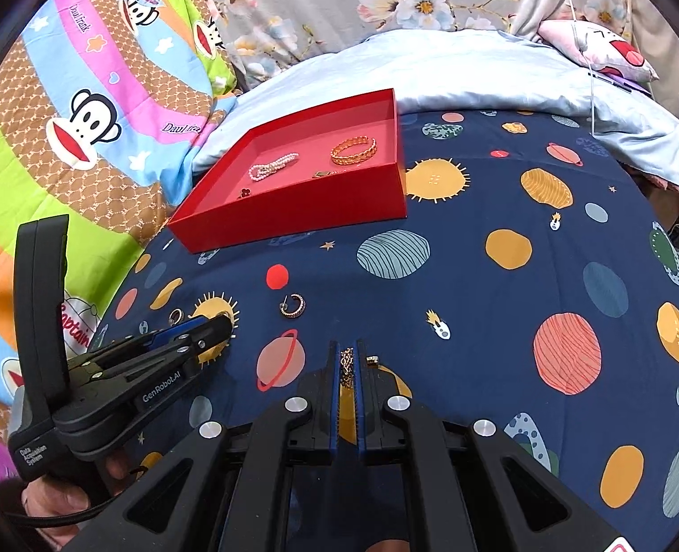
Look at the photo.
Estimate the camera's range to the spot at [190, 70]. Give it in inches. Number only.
22.4
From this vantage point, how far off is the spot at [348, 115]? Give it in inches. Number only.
14.1
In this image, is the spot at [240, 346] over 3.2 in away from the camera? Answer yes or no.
yes
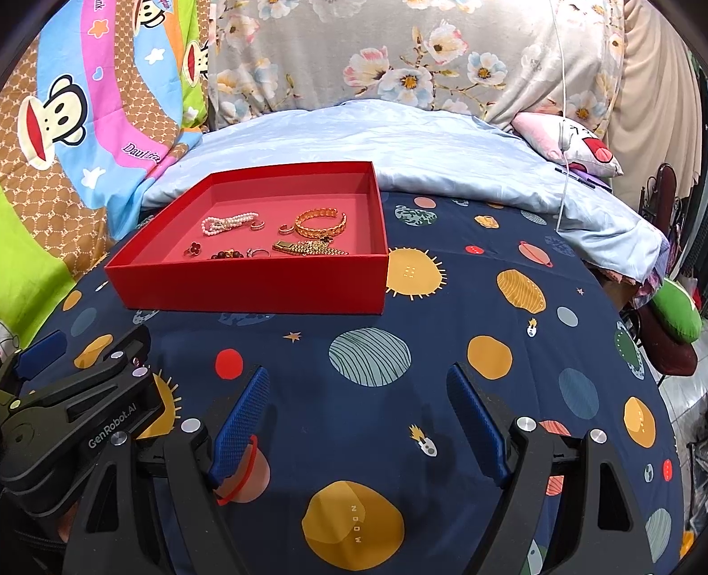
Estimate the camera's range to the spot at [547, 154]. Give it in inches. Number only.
26.6
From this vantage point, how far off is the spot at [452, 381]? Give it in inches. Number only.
4.2
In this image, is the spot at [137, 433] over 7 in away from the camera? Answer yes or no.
no
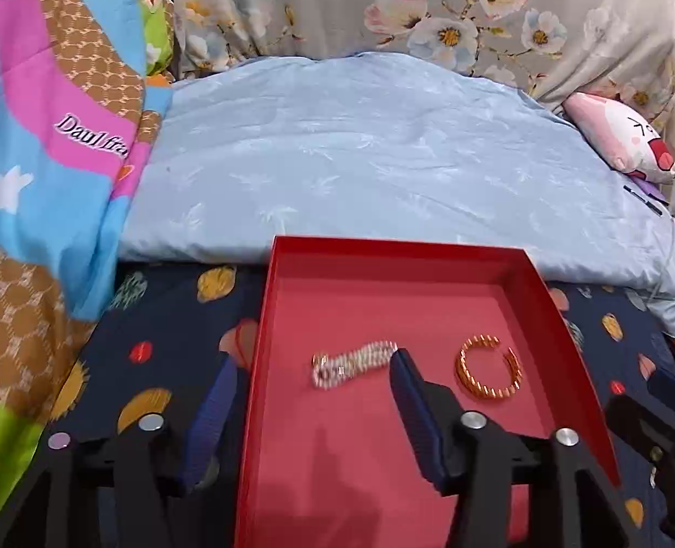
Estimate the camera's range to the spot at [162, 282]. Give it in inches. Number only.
11.5
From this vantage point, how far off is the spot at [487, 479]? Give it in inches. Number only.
2.2
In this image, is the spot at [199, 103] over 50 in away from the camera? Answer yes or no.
no
